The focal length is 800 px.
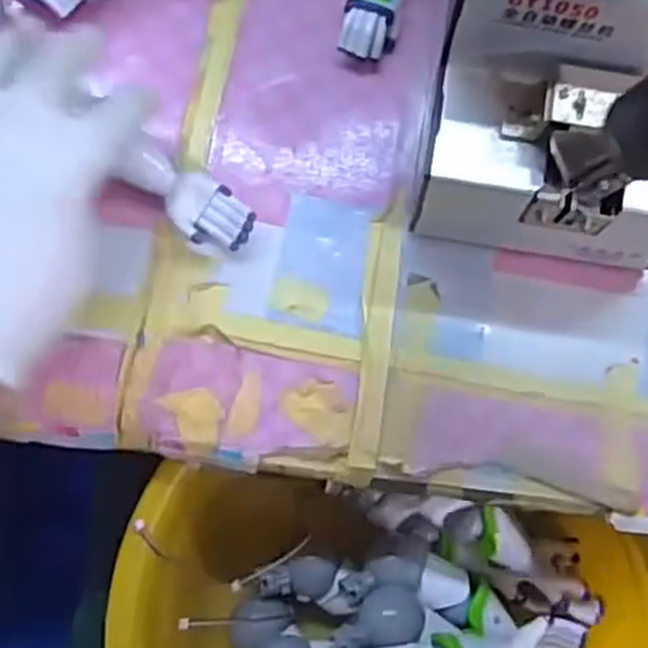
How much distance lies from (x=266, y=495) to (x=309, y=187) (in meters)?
0.202

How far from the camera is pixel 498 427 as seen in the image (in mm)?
391

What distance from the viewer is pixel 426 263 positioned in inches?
16.17

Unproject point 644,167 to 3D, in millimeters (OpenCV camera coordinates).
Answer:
(110, -53, 267)

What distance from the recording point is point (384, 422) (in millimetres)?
392

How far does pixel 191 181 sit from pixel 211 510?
20.5 cm

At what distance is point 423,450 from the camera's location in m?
0.392

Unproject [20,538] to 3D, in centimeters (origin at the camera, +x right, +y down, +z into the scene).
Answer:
(-30.2, 21.4, 83.0)

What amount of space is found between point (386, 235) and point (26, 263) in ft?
0.571

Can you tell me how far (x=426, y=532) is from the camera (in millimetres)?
480

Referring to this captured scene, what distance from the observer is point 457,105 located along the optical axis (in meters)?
0.342

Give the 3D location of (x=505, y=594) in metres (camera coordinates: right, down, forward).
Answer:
(0.111, 0.165, 0.482)

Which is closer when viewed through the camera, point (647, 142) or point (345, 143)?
point (647, 142)

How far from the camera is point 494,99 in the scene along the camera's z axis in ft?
1.113

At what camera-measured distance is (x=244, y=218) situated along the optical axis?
1.297 feet

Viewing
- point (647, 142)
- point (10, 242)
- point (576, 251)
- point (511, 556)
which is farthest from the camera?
point (511, 556)

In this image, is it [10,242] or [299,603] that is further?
[299,603]

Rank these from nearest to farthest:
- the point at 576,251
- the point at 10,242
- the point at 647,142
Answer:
the point at 647,142 < the point at 10,242 < the point at 576,251

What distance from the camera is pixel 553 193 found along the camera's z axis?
0.339m

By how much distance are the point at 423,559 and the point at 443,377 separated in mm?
129

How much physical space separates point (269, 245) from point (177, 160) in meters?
0.063

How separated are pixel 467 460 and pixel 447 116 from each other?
16.4 cm

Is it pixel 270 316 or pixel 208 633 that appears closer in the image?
pixel 270 316
